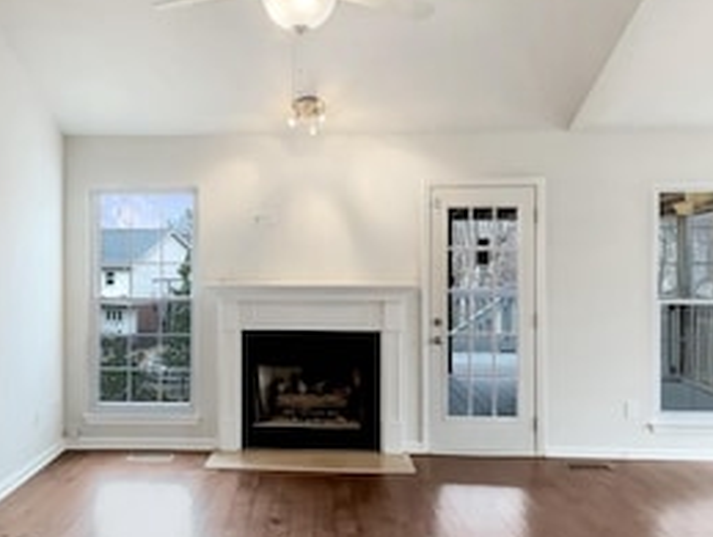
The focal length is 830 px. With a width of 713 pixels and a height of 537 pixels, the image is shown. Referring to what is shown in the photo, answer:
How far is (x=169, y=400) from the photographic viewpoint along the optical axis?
641 centimetres

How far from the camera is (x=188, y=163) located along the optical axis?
21.1ft

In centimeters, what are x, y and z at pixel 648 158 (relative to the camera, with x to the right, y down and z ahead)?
(215, -83, 644)

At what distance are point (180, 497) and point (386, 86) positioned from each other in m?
3.04

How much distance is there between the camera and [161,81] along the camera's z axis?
18.1ft

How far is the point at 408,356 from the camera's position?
6.40 m

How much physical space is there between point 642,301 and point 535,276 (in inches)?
31.6

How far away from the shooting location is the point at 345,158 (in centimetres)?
644

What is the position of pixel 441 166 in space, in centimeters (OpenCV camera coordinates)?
(62, -78, 645)

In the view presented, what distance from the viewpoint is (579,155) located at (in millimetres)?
6427

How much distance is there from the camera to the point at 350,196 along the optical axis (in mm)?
6434

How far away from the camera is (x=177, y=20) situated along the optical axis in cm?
483

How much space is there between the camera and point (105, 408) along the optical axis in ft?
20.8

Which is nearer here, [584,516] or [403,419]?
[584,516]

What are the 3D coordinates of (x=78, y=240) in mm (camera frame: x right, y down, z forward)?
(-2214, -218, 6337)

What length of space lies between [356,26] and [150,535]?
317 cm

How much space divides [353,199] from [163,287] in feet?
5.44

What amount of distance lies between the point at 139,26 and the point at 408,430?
139 inches

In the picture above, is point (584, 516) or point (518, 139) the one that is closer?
point (584, 516)

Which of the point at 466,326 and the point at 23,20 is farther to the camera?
the point at 466,326

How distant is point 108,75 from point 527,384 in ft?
12.4
